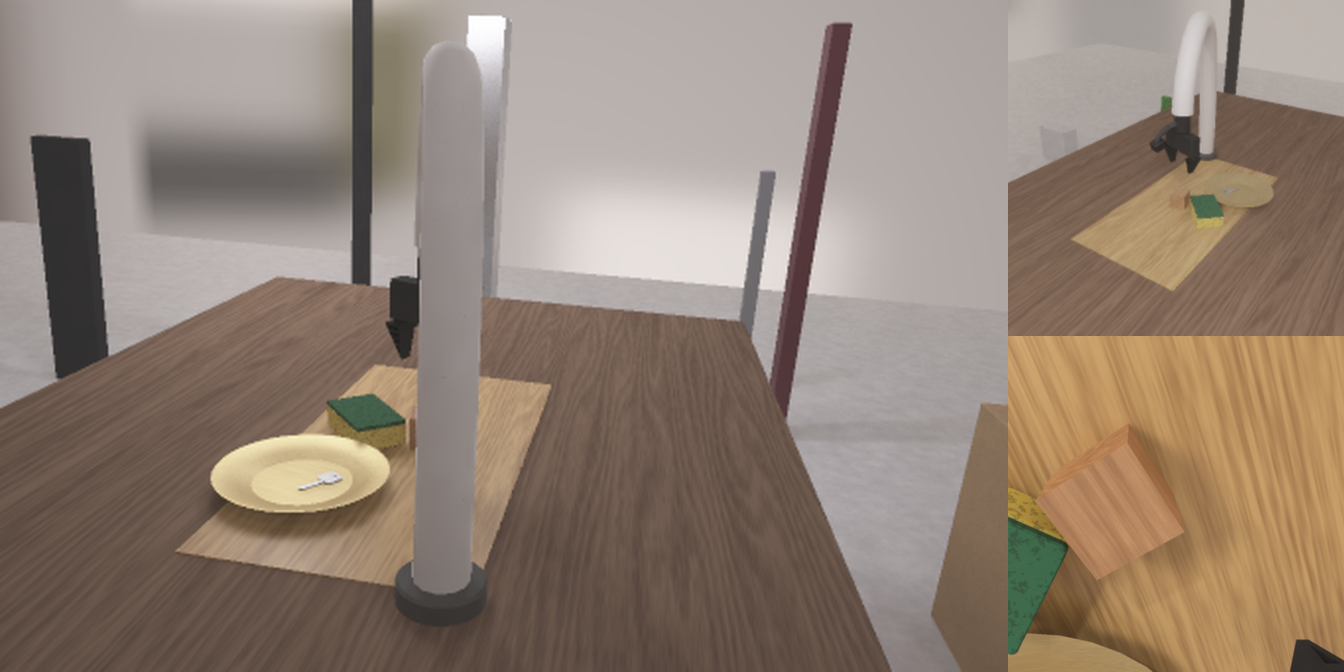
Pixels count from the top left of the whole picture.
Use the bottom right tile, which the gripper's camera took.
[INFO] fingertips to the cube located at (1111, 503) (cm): 8
